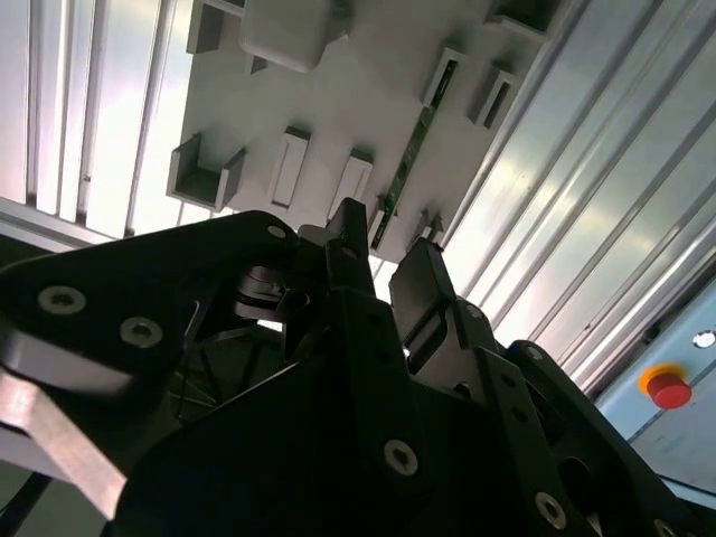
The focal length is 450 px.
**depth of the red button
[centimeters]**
about 35.2 cm

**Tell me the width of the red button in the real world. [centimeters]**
about 2.7 cm

